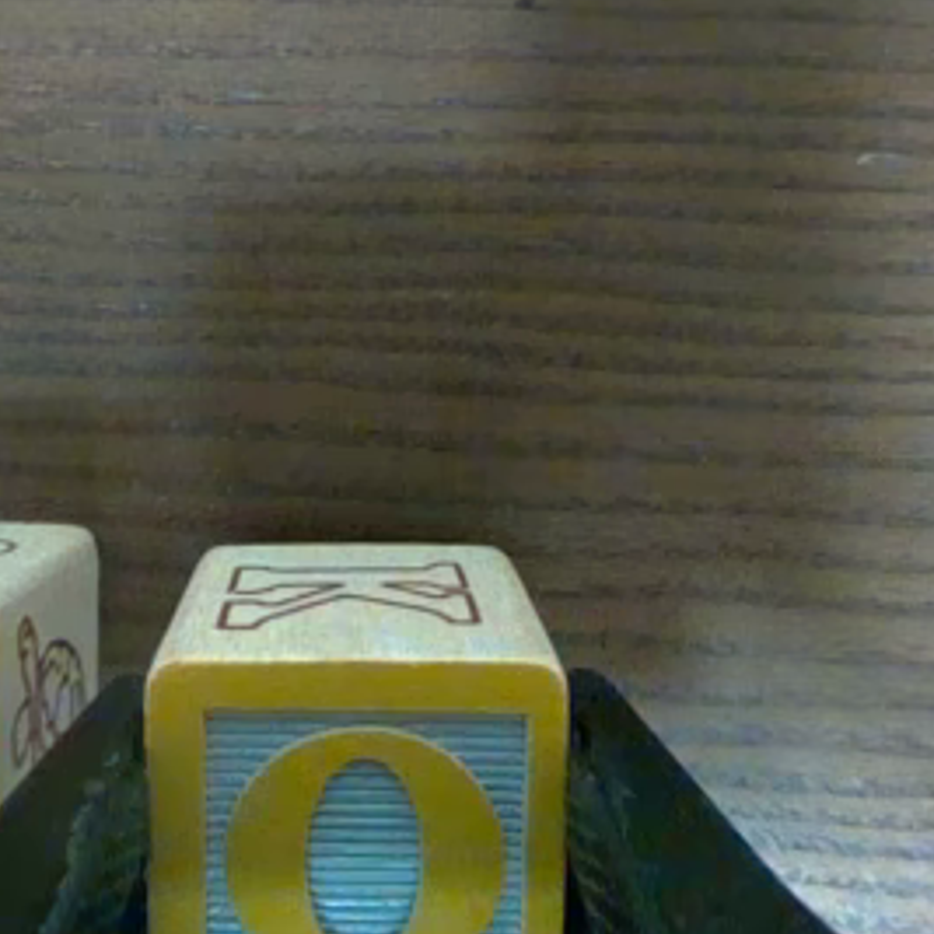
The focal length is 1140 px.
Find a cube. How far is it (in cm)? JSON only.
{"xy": [351, 680], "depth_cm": 7.6}
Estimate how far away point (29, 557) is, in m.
0.104
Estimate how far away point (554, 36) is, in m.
0.114
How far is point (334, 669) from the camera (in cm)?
7.6
